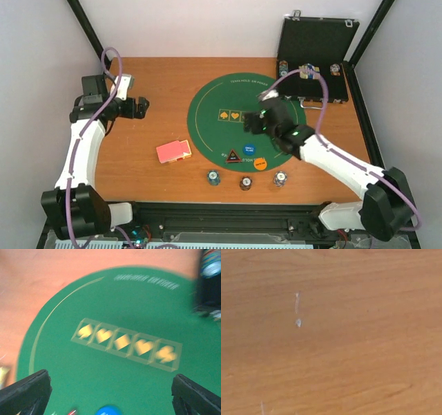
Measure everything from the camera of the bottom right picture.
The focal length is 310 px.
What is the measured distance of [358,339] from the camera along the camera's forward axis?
1.075 ft

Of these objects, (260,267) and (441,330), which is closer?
(441,330)

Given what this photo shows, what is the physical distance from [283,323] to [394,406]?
0.142 meters

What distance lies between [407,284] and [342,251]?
0.085m

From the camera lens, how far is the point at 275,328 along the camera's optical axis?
0.335m

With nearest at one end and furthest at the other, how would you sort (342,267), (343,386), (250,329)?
(343,386) → (250,329) → (342,267)

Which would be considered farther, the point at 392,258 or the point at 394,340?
the point at 392,258

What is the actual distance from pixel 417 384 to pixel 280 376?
0.136m

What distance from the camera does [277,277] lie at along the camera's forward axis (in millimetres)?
357

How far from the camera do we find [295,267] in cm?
36.1

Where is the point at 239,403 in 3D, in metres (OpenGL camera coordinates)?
(-0.086, -0.067, -0.308)

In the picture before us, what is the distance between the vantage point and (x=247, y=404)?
307 millimetres

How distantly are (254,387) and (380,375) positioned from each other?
12.4 centimetres

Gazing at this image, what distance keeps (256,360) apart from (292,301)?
0.240 feet

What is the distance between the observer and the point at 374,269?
35.8cm

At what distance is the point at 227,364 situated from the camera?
0.322 metres

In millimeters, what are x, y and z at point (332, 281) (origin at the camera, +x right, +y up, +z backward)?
(2, 56, -353)

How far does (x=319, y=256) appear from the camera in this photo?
366mm

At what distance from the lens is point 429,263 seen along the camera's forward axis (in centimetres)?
35.9

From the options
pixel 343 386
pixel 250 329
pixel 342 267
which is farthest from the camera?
pixel 342 267

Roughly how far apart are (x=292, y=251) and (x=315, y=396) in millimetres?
169

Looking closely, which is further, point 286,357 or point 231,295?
point 231,295

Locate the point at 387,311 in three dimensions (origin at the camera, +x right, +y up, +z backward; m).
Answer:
(0.061, 0.023, -0.339)
